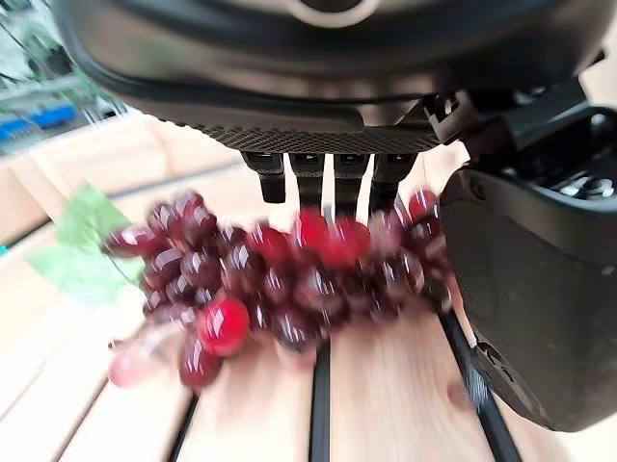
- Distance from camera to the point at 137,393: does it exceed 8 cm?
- yes
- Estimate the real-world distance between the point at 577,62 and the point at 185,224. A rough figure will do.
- 15 cm
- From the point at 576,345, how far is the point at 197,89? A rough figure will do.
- 9 cm
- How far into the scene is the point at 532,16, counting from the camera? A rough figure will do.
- 4 cm
